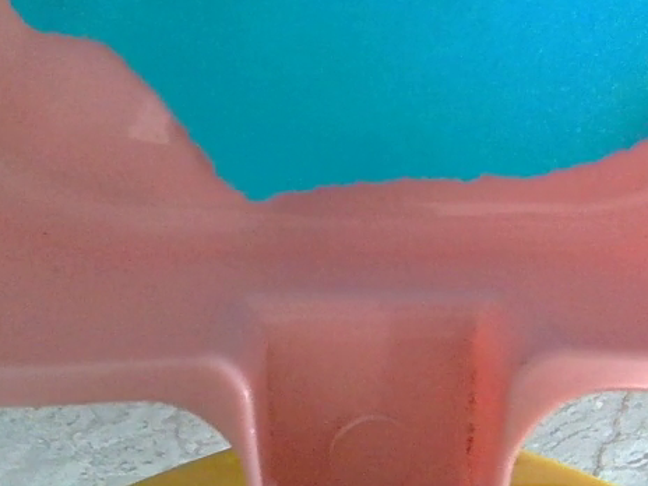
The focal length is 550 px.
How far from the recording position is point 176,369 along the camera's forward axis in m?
0.05

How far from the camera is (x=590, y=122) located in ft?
0.23

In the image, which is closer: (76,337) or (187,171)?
(76,337)

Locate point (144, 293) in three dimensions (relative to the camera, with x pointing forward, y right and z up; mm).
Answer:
(62, -20, -6)

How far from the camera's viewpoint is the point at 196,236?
73mm

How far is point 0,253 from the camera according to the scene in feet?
0.22

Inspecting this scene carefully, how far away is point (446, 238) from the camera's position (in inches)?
2.78

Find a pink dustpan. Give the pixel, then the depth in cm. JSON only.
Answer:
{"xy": [120, 285], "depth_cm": 6.5}

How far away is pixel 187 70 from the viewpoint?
0.07 meters

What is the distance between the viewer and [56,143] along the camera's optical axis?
0.08m

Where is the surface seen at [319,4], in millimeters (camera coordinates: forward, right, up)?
(70, -1, 30)

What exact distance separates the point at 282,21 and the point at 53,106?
0.107ft

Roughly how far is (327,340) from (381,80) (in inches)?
1.40

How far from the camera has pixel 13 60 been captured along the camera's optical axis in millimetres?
74

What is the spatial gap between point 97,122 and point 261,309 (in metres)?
0.04

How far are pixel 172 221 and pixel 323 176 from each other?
2.1cm
